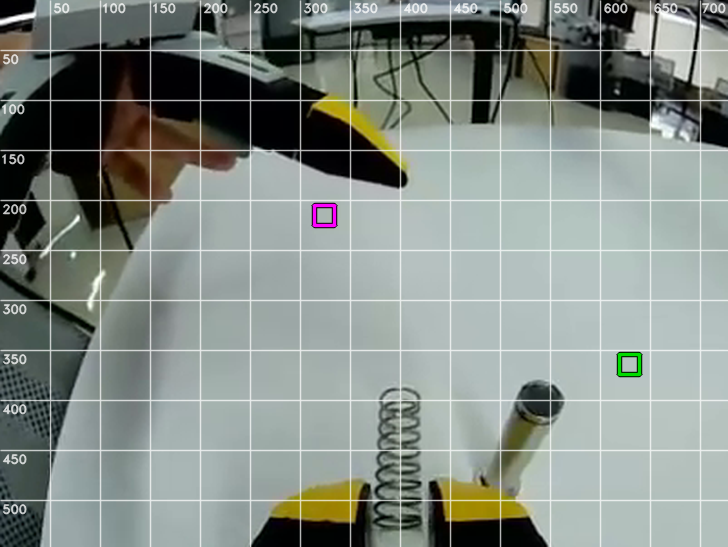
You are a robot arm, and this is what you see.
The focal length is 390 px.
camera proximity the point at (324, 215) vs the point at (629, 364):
the point at (629, 364)
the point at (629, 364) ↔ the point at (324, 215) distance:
8.6 inches
